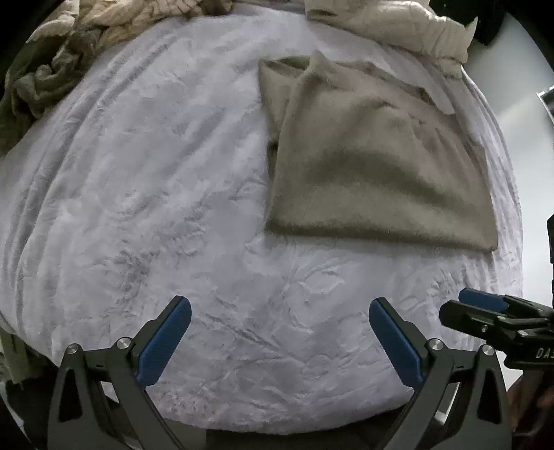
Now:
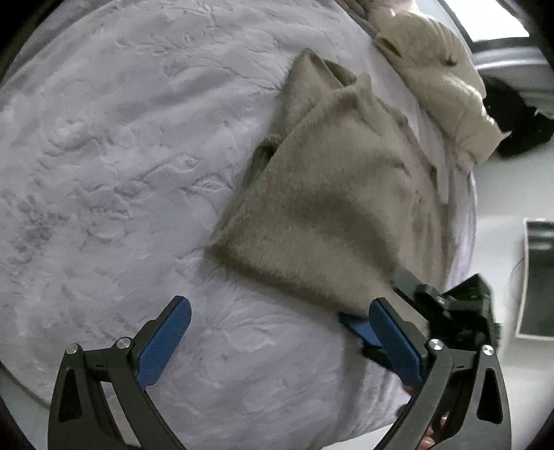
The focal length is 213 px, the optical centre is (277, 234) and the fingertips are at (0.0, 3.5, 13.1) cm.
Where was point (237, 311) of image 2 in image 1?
[304, 264]
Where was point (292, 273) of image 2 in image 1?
[331, 220]
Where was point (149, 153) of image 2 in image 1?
[196, 188]
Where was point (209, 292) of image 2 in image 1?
[278, 257]
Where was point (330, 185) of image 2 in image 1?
[329, 148]
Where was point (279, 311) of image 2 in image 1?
[337, 253]
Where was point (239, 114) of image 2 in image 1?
[243, 135]
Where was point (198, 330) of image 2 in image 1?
[280, 287]
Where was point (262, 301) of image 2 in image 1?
[320, 250]
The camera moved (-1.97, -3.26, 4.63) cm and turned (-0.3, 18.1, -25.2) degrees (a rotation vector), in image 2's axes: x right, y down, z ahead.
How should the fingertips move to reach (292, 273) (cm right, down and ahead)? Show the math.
Same point in image 1: (331, 220)
Lens distortion: small
With the camera's turn undone = (331, 220) rotated by (0.3, -18.1, 25.2) degrees = (266, 229)
Parallax in y = 229 - 273 = -44 px
Pixels from centre = 229 - 234 = -5 px
Depth = (focal length * move down - pixels from centre * move ahead) / parallax = (213 * (-3.26) - (-5) * 4.63) / (-44) = (-694.38 - (-23.15)) / (-44) = -671.23 / (-44) = 15.3 cm
Right of the camera = (x - centre x) * depth / focal length = (292 - 277) * 15.3 / 213 = 1.1 cm
Down from the camera = (y - centre y) * depth / focal length = (273 - 234) * 15.3 / 213 = 2.8 cm
Offset = (right, down, depth) - fingertips = (1.1, 2.8, 15.3) - (0.0, 3.5, 13.1) = (1.1, -0.7, 2.2) cm
Between the fingers? no
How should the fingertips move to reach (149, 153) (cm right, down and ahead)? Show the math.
Same point in image 1: (196, 188)
Lens distortion: too large to triangulate
Depth ~ 11.3 cm
Right of the camera ~ -8.3 cm
Down from the camera ~ -5.3 cm
Offset = (right, down, depth) - fingertips = (-8.3, -5.3, 11.3) - (0.0, 3.5, 13.1) = (-8.3, -8.8, -1.8) cm
Between the fingers? no
